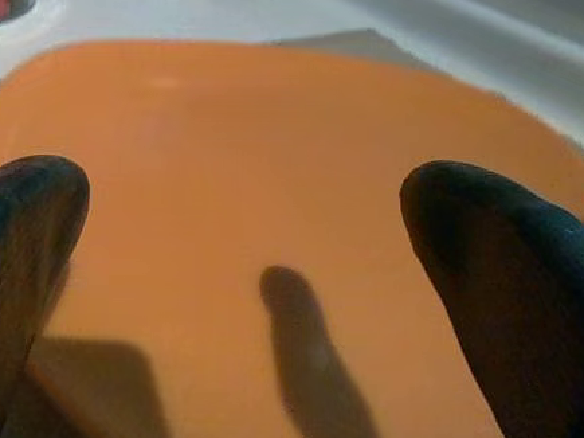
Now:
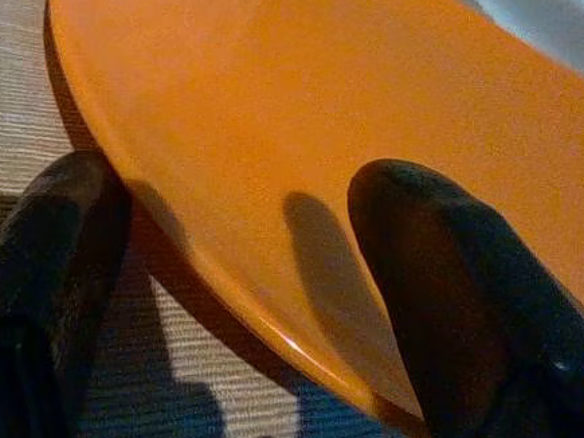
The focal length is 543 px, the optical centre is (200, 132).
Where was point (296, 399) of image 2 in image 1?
out of view
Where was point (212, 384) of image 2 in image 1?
out of view
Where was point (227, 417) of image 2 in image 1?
out of view
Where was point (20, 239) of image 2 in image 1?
on the gripper
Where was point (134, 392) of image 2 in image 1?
out of view
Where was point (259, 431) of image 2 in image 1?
out of view
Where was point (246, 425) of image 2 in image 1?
out of view
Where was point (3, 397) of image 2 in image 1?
on the gripper
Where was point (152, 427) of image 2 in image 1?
out of view
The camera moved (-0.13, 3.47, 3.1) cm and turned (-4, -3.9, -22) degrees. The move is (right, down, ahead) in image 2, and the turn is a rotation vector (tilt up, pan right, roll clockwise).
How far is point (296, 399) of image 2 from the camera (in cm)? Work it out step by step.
In image 1: out of view, so can't triangulate
Depth: about 9.8 cm
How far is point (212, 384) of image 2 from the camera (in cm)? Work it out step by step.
In image 1: out of view, so can't triangulate
Depth: about 9.4 cm
